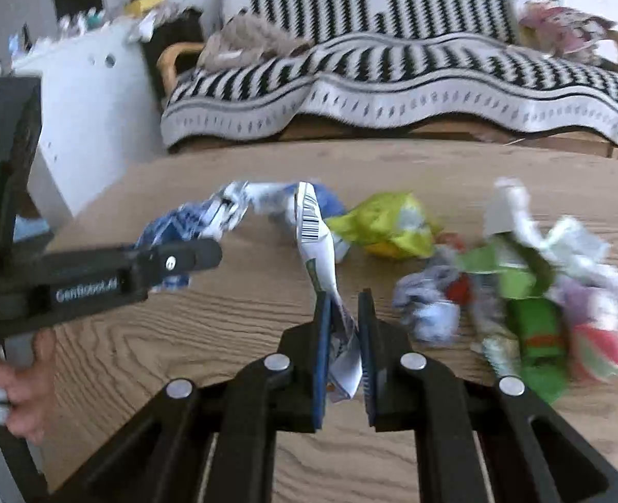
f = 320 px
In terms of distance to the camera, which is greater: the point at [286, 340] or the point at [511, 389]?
the point at [286, 340]
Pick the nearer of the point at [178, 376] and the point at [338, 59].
the point at [178, 376]
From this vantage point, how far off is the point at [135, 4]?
around 43.9 in
